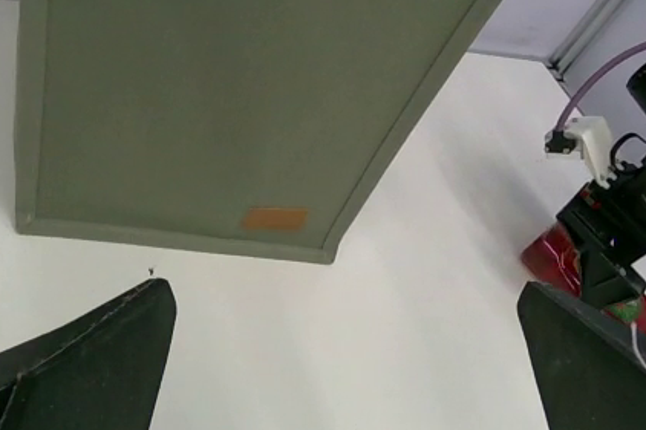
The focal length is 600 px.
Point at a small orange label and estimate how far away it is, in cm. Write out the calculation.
Position in the image: (262, 218)
Endpoints: (245, 218), (307, 220)
Apparent size = √((307 - 245)² + (220 - 218)²) = 62 px
Real size ≈ 4.9 cm
Distance = focal length × real size / apparent size = 600 × 4.9 / 62 = 47.4 cm
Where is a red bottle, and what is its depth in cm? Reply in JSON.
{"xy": [548, 256], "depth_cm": 61.7}
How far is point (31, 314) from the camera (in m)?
0.389
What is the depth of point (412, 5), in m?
0.344
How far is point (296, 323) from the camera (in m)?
0.469
